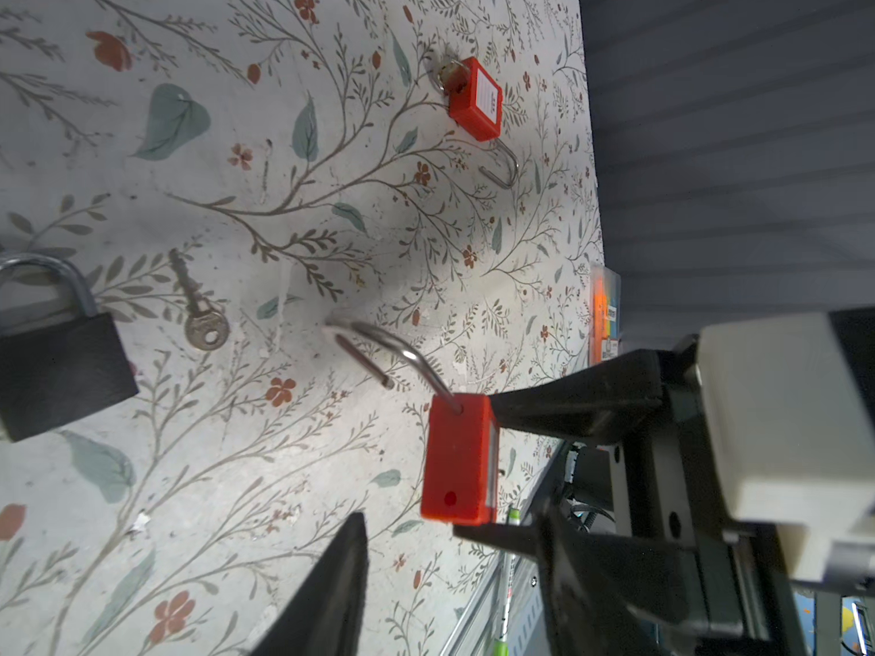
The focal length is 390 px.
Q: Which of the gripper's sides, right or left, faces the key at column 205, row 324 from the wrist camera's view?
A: Left.
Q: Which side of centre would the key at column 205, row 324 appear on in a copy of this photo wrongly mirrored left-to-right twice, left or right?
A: Left.
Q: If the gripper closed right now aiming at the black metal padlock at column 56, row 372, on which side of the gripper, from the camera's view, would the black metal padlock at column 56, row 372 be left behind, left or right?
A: Left.
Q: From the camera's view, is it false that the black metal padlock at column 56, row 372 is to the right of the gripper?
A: Yes.
